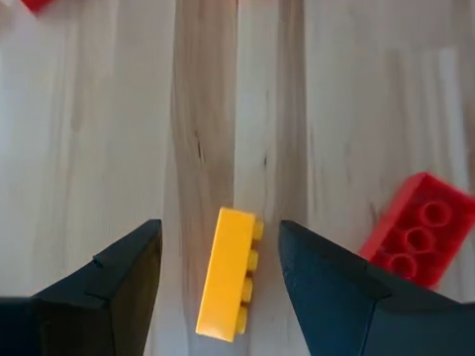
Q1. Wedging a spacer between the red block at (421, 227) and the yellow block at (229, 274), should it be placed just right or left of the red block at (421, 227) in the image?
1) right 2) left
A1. 2)

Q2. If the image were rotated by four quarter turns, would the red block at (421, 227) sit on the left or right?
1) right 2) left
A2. 1)

